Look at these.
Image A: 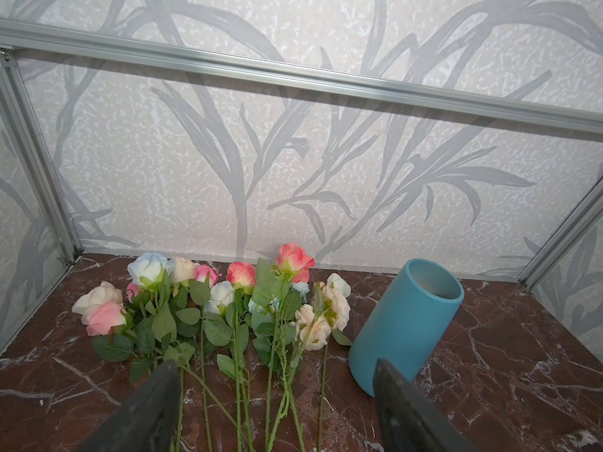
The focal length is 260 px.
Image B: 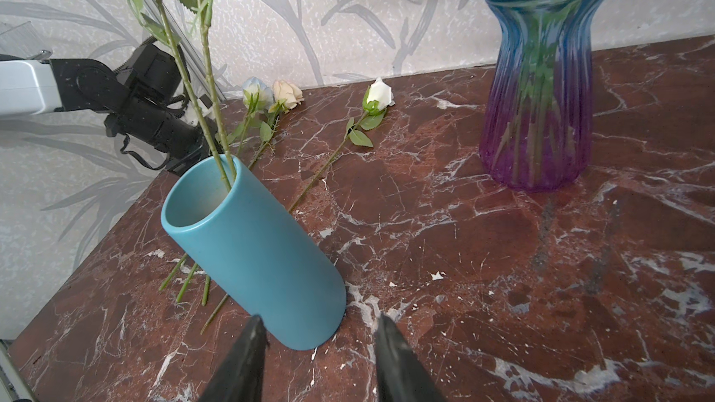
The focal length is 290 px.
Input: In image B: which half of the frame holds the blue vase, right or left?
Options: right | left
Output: left
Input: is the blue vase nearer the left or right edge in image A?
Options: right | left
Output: right
